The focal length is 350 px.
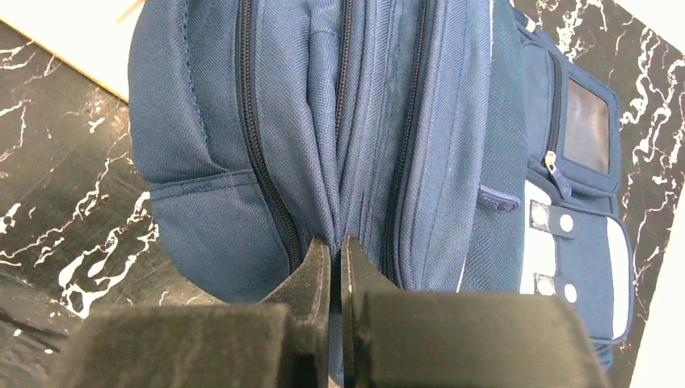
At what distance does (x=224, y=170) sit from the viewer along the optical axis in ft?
0.505

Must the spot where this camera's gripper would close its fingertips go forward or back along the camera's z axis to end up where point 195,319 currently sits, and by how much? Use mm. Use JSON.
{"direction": "back", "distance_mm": 117}

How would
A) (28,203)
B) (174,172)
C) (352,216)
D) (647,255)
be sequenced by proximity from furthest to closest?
(647,255) → (28,203) → (174,172) → (352,216)

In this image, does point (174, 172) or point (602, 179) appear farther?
point (602, 179)

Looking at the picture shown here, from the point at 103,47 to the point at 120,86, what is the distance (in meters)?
0.041

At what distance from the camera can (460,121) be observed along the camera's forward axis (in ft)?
0.527

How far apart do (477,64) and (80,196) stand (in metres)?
0.321

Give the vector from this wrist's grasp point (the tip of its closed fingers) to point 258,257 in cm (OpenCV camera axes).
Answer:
(-3.2, 1.0, 1.5)

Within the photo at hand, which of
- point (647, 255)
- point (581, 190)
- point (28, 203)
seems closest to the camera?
point (28, 203)

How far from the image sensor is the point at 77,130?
305 millimetres

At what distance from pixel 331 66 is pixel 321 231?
6.7 cm

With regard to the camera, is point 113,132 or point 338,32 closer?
point 338,32

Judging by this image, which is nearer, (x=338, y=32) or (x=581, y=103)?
(x=338, y=32)

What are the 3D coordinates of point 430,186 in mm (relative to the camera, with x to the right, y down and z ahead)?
(36, -5, 145)

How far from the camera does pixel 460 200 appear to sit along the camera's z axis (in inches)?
6.06

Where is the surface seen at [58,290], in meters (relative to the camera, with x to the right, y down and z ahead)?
(-0.227, 0.074, 0.276)

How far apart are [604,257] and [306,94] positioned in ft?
1.067

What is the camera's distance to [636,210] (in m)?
0.435

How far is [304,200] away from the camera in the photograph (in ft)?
0.442

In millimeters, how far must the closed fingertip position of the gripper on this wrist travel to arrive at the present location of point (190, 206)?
65

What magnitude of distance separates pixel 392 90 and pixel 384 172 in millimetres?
35

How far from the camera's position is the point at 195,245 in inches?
6.55

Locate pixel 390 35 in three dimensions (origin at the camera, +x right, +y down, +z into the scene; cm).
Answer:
(2.0, -7.0, 15.0)

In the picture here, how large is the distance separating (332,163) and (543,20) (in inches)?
19.47

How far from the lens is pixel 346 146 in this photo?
13.7cm

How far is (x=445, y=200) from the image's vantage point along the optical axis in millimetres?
151

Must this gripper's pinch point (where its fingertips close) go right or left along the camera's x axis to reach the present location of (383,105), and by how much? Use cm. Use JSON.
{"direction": "right", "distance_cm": 2.4}
